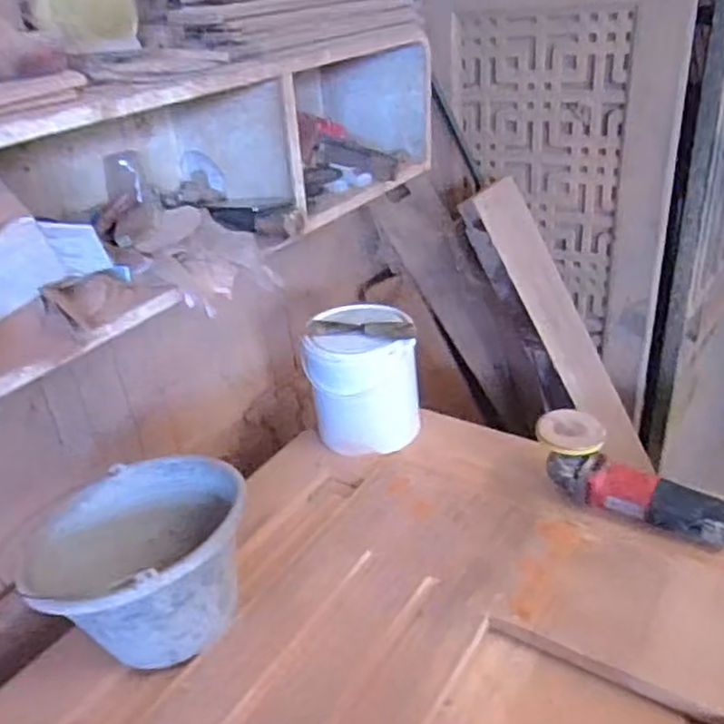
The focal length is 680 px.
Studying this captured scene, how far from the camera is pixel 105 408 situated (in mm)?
1095

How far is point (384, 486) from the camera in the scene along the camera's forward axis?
1.043m

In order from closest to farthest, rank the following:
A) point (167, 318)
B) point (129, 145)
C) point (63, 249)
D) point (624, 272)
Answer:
point (63, 249), point (129, 145), point (167, 318), point (624, 272)

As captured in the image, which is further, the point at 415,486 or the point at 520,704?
the point at 415,486

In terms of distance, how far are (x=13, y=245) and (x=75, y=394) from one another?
41.5 centimetres

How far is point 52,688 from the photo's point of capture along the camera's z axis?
2.612ft

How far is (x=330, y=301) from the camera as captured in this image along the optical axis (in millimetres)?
1527

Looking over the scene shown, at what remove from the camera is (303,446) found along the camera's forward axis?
45.89 inches

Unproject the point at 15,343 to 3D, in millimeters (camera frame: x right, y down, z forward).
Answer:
(-359, -19, 707)

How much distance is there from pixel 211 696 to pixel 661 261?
3.842ft

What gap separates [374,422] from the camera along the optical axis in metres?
1.105

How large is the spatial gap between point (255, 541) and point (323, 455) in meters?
0.218

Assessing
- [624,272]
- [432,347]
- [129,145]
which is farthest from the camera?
[432,347]

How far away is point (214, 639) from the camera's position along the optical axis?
2.677 feet

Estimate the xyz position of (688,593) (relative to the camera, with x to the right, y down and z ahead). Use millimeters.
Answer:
(383, 272, 800)

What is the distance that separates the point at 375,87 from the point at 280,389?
2.055 ft

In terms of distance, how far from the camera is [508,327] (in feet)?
4.454

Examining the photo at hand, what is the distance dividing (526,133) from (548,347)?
45.4 centimetres

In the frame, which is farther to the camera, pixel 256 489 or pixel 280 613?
pixel 256 489

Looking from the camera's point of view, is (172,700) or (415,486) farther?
(415,486)

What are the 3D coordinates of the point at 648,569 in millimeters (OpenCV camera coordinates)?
(350, 254, 834)

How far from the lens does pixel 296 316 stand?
4.682ft

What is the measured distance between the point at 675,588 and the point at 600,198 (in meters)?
0.832
